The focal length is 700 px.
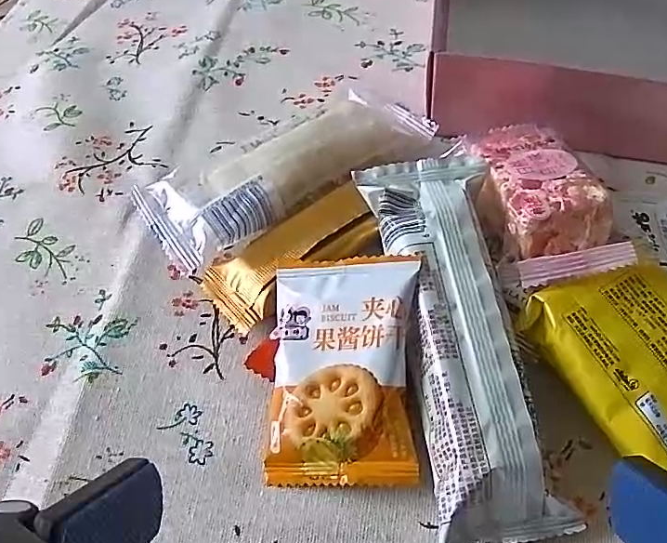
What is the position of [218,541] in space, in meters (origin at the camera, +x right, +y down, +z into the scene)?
(-0.036, 0.082, 0.199)

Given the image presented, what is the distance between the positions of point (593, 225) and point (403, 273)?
0.07 metres

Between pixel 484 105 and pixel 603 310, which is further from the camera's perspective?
pixel 484 105

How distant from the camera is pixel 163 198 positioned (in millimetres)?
280

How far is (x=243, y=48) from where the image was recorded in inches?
14.45

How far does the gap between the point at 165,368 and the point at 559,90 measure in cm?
19.4

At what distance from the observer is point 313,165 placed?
0.28 meters

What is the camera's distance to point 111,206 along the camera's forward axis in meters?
0.29

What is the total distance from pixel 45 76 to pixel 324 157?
0.640 ft

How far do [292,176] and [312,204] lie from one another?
14 mm

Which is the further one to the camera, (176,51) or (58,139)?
(176,51)

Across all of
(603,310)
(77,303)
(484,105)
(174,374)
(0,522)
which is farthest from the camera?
(484,105)

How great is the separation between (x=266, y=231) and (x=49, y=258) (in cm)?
9.8

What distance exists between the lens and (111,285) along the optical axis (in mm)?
267

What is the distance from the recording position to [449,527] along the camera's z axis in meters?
0.18

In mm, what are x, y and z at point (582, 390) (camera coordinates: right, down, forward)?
(76, 36, 200)

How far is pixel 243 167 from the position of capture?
279mm

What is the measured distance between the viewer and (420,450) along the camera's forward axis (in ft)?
0.68

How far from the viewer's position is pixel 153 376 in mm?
239

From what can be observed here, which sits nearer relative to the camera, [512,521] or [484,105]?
[512,521]

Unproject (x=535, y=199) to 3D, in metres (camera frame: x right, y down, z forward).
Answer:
(0.067, -0.024, 0.224)

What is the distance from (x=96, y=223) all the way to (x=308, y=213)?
9.6 cm

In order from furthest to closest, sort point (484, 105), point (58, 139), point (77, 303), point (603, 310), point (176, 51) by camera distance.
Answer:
point (176, 51)
point (58, 139)
point (484, 105)
point (77, 303)
point (603, 310)
